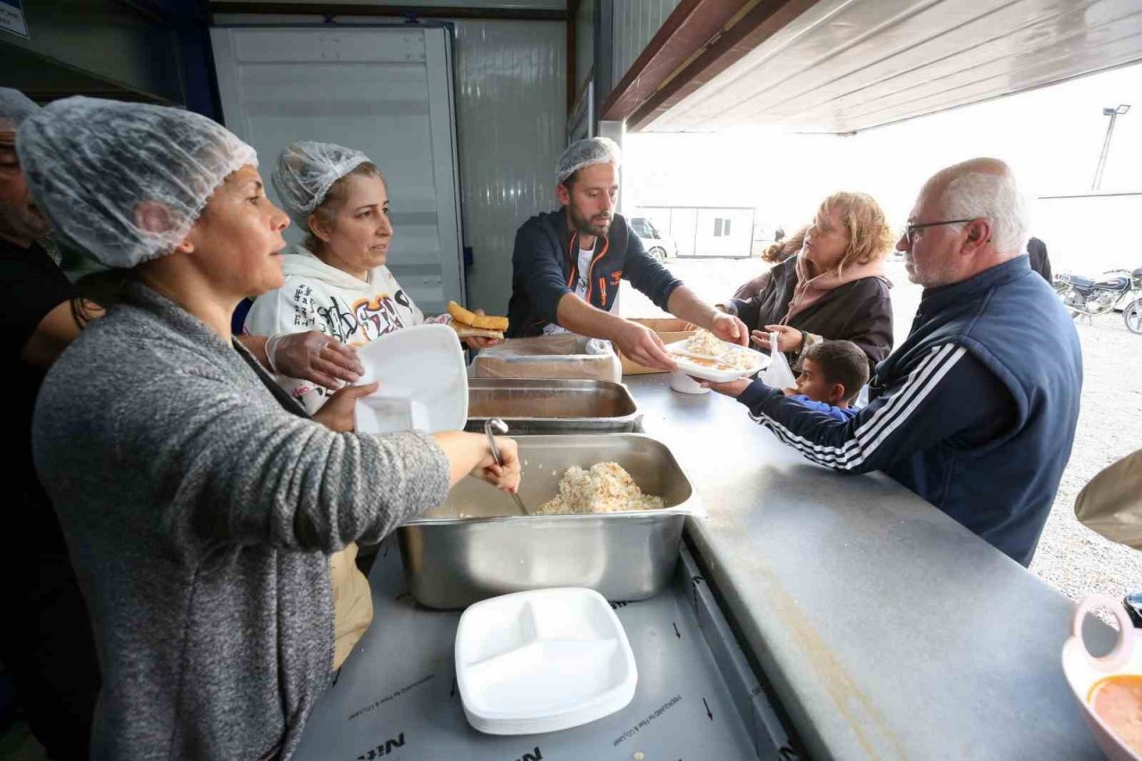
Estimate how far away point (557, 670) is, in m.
0.862
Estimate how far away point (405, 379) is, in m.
1.188
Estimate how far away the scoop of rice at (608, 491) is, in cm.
129.4
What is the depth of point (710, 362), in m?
1.814
